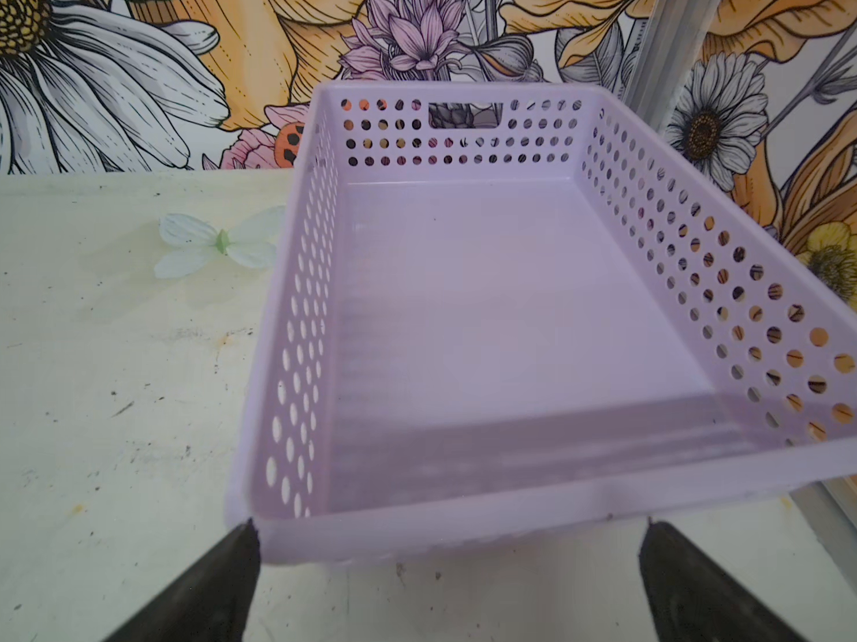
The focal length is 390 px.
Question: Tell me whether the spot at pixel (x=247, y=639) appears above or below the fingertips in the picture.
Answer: below

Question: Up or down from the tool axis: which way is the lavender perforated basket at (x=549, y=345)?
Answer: down

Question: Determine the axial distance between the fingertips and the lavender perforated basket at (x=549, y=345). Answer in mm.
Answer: 159 millimetres

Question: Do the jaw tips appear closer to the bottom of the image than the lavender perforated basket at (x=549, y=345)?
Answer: yes

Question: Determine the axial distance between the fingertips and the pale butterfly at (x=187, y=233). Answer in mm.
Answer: 254 millimetres

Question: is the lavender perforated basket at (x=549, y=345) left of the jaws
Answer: no

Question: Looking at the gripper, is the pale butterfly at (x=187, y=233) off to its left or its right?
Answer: left

